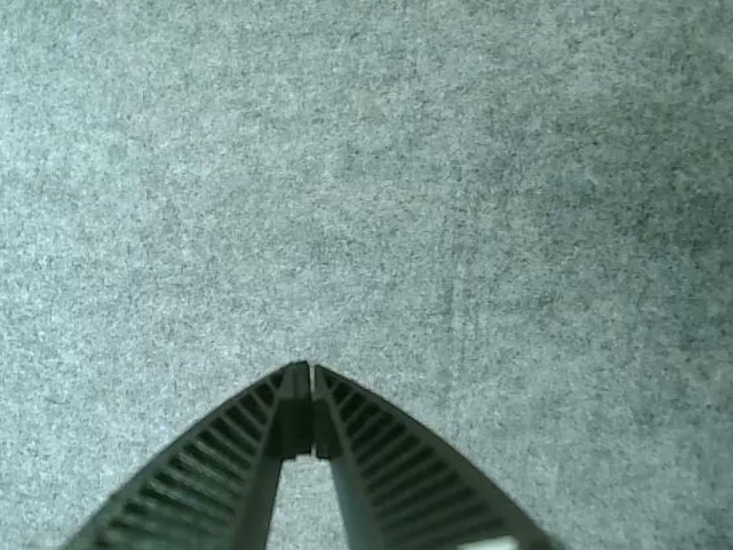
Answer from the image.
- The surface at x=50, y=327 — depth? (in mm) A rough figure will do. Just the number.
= 334
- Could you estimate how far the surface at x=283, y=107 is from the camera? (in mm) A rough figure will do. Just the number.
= 309
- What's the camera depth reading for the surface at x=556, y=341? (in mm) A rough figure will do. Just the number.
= 277
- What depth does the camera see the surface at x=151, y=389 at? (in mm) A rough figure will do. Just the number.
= 319
